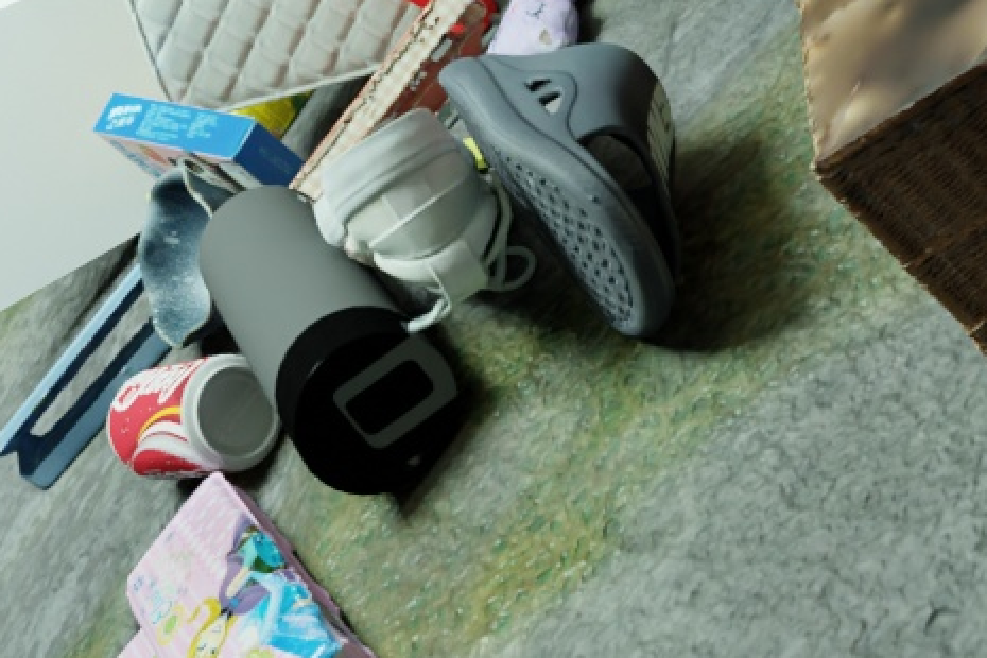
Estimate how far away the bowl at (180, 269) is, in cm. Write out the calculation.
Edges: (195, 169), (169, 345)
True span across the view ≈ 11.0 cm
Span in pixels = sqrt((195 - 169)^2 + (345 - 169)^2) = 178 px
Focal length ≈ 1950 px
Depth = focal length * true span / span in pixels = 1950 * 11.0 / 178 = 120.5 cm
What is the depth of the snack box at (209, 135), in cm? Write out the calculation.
Edges: (92, 126), (301, 166)
True span across the view ≈ 13.5 cm
Span in pixels = sqrt((301 - 92)^2 + (166 - 126)^2) = 213 px
Depth = focal length * true span / span in pixels = 1950 * 13.5 / 213 = 123.6 cm
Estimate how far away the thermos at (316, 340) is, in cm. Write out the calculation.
Edges: (206, 225), (429, 468)
True span across the view ≈ 17.3 cm
Span in pixels = sqrt((429 - 206)^2 + (468 - 225)^2) = 330 px
Depth = focal length * true span / span in pixels = 1950 * 17.3 / 330 = 102.2 cm
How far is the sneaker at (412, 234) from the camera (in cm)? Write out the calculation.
Edges: (400, 115), (513, 291)
True span across the view ≈ 10.3 cm
Span in pixels = sqrt((513 - 400)^2 + (291 - 115)^2) = 209 px
Depth = focal length * true span / span in pixels = 1950 * 10.3 / 209 = 96.1 cm
